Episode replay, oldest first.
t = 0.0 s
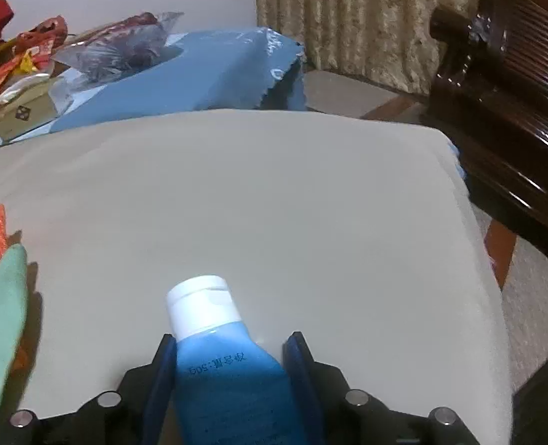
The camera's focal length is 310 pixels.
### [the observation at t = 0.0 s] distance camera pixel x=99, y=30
Approximately 0.944 meters

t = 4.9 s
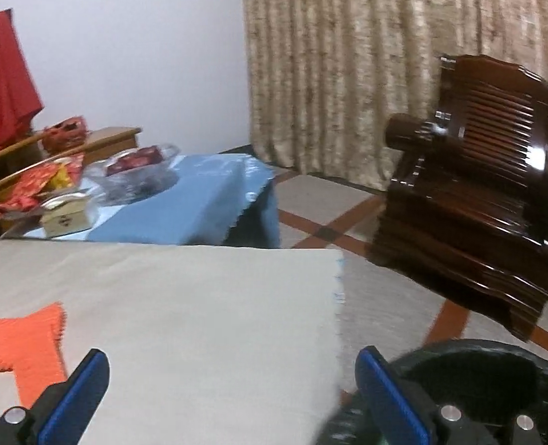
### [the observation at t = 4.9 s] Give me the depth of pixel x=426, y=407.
Approximately 0.068 meters

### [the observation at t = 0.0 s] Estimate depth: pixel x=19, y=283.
Approximately 0.122 meters

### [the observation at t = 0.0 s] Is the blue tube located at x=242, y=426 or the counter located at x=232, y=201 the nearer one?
The blue tube

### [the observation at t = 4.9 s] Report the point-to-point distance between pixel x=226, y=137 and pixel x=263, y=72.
Approximately 0.637 meters

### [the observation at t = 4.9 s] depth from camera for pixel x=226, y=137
Approximately 2.444 meters

